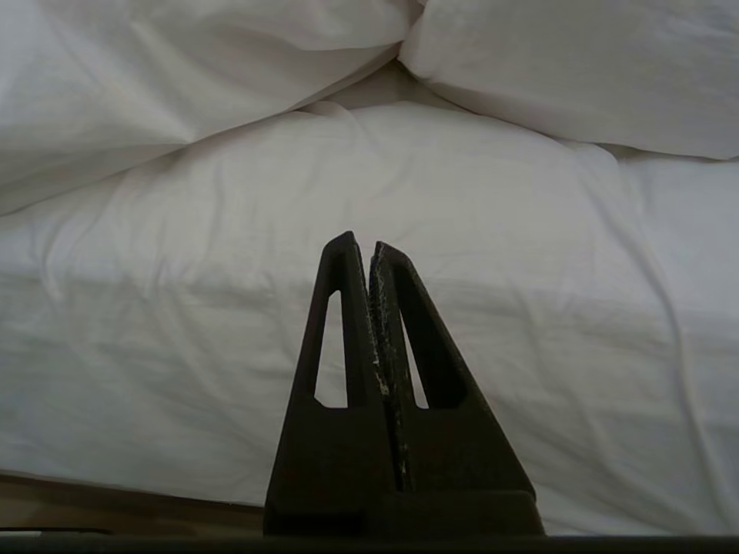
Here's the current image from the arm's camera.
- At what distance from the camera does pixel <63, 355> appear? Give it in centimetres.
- Roughly 31.6 centimetres.
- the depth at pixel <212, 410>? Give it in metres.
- Roughly 0.327 metres.
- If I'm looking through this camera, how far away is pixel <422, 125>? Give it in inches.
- Roughly 13.4 inches.
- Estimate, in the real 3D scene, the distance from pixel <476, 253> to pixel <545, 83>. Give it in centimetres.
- Roughly 11.4 centimetres.
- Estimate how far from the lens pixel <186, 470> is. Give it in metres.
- Roughly 0.368 metres.
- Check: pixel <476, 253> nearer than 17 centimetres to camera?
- No.
